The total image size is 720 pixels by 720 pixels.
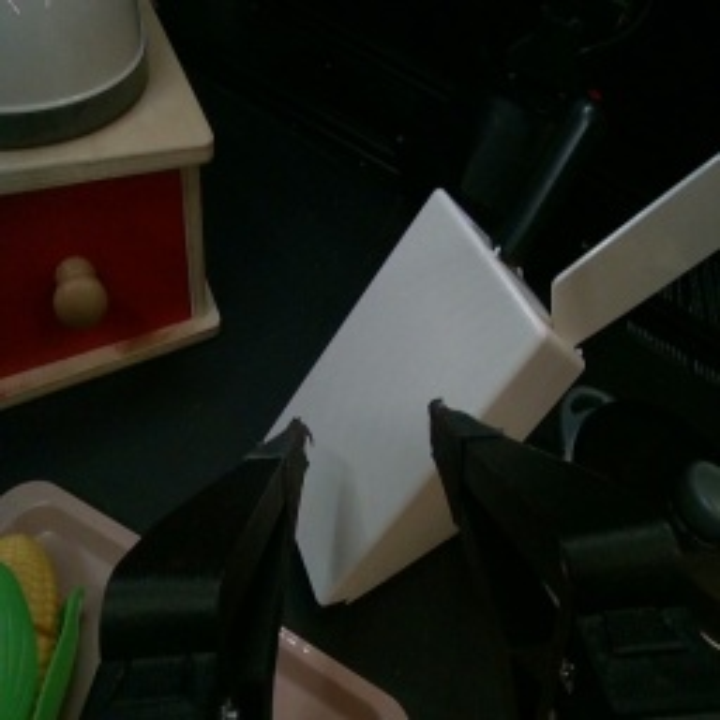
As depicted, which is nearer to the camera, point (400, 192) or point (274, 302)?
point (274, 302)

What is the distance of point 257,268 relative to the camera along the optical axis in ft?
1.10

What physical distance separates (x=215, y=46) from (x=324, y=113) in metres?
0.14

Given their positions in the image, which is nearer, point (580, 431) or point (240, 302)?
point (580, 431)

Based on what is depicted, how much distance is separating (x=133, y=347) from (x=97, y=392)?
0.092 feet

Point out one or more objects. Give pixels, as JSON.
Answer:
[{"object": "white wedge-shaped holder", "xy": [426, 395]}]

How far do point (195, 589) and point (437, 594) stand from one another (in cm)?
19.8

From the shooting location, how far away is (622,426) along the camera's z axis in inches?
9.63

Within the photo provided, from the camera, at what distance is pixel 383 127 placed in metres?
0.46

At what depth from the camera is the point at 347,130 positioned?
0.44 metres

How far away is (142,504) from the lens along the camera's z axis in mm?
233

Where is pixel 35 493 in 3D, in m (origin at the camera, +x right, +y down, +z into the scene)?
(-0.158, 0.048, 0.212)

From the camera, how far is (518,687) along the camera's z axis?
0.10 meters

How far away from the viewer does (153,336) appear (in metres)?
0.27

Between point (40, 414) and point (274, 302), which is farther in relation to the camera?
point (274, 302)

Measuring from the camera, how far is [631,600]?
7.1 centimetres

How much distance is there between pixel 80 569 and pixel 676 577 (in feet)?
0.78

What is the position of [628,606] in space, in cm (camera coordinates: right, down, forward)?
(4.4, 3.0, 7.1)
